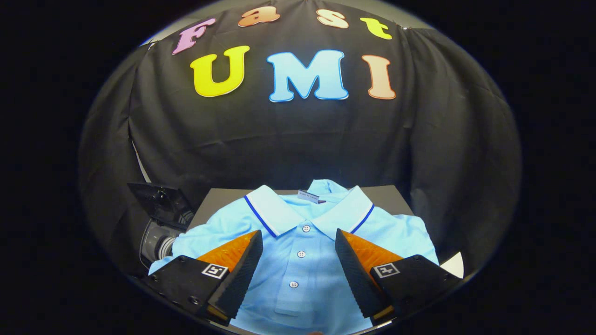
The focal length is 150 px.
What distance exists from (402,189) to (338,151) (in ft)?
1.62

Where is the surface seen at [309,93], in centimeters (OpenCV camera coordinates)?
(3.2, -41.0, 59.1)

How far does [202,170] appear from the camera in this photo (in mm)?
721

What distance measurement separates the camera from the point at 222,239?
0.530ft

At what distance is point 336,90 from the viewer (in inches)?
22.82

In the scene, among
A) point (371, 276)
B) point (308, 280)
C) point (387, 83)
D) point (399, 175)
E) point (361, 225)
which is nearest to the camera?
point (371, 276)

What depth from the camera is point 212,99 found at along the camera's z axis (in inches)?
21.86

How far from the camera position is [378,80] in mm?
528

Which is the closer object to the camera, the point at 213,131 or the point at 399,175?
the point at 213,131

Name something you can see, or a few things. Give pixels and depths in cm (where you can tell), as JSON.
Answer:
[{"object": "washing machine", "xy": [160, 219]}, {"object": "dark bench", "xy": [391, 198]}, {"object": "light blue polo shirt", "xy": [302, 242], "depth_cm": 16.6}]

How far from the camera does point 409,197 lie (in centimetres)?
72.7

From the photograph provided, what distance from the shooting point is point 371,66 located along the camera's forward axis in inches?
19.28

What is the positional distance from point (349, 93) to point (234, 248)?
29.13 inches

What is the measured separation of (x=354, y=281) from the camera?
7.5 cm

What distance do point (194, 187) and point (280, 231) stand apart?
2.786 feet

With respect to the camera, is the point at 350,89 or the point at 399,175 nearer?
the point at 350,89

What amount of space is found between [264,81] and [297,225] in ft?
2.25

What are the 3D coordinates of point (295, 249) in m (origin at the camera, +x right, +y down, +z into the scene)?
(-0.008, 0.102, 0.158)
